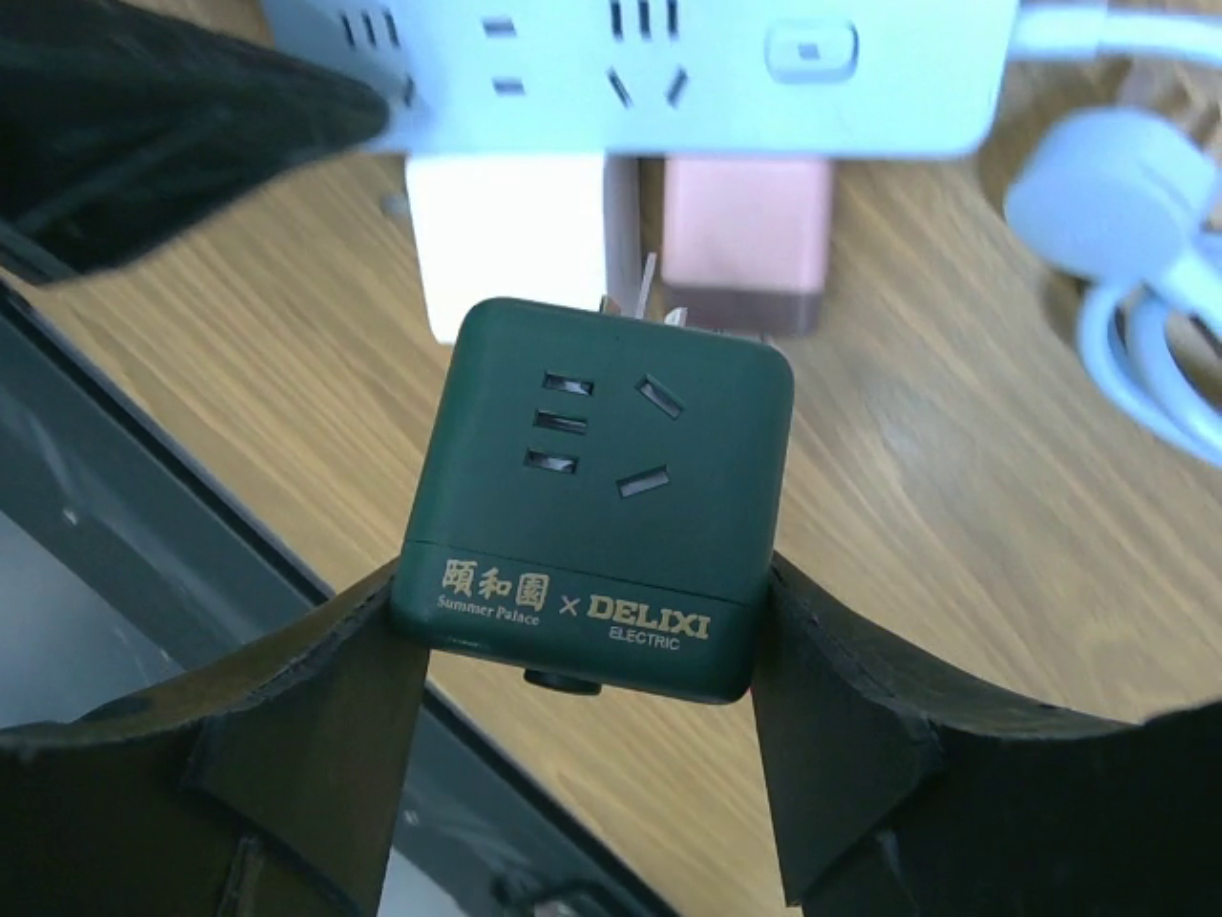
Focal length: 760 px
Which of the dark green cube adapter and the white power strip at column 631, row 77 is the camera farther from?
The white power strip
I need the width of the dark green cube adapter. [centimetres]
5.4 centimeters
